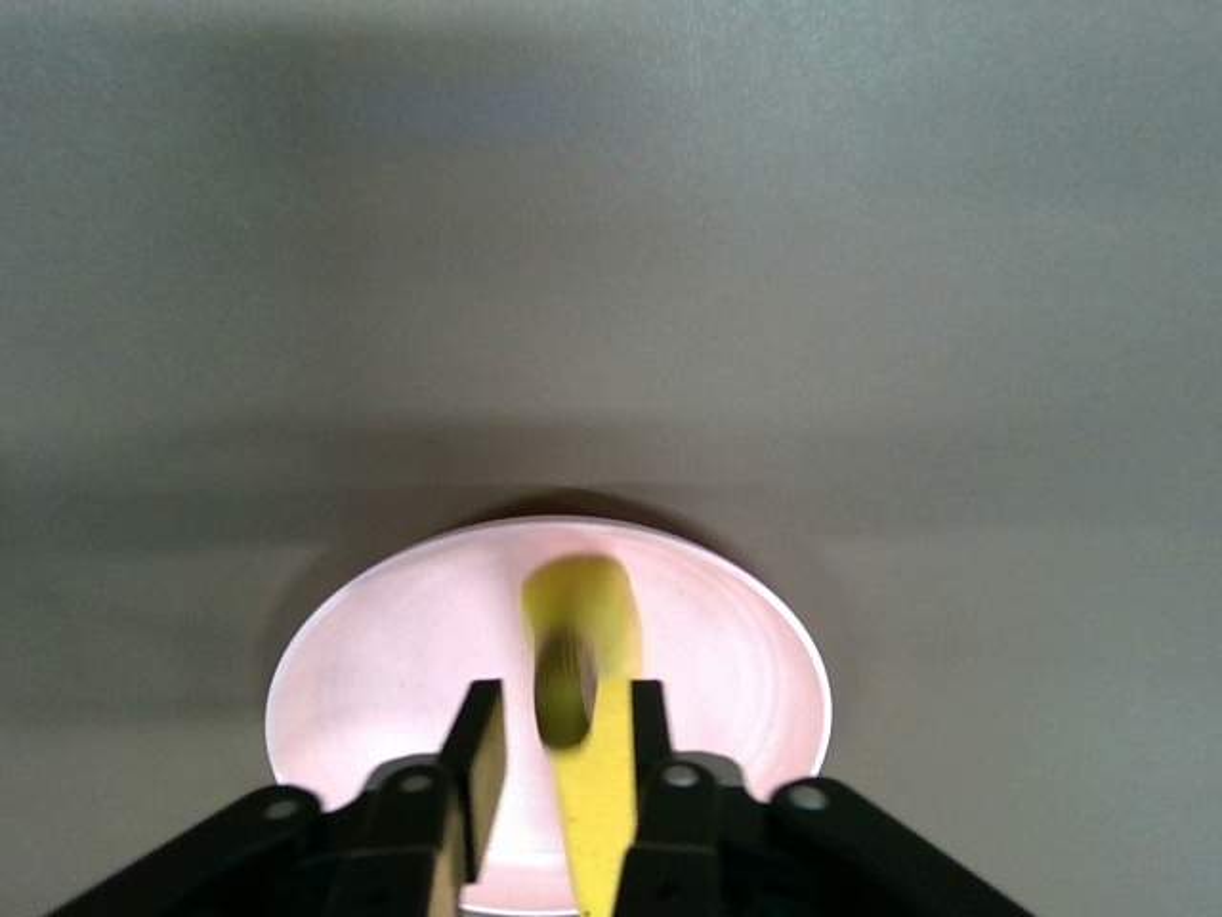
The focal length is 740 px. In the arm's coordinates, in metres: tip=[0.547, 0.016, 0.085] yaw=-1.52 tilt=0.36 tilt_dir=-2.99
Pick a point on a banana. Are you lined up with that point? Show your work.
Banana: pixel (585, 648)
Going straight down, the gripper lands at: (567, 701)
Error right in the image ≈ 0.005 m
Error up in the image ≈ 0.000 m
Image right, in the arm's axes = (cos(yaw), sin(yaw)) = (cos(-1.52), sin(-1.52)) = (0.051, -0.999)
Image up, in the arm's axes = (-sin(yaw), cos(yaw)) = (0.999, 0.051)
Move = error right × image right + error up × image up = 0.005 × (0.051, -0.999) + 0.000 × (0.999, 0.051) = (0.000, -0.005) m
Goal = tip + move = (0.547, 0.016) + (0.000, -0.005) = (0.547, 0.011) m
Length of the move = √(0.000² + (-0.005)²) = 0.005 m
Lined up (within 0.02 m)? 0.005 < 0.02, so yes
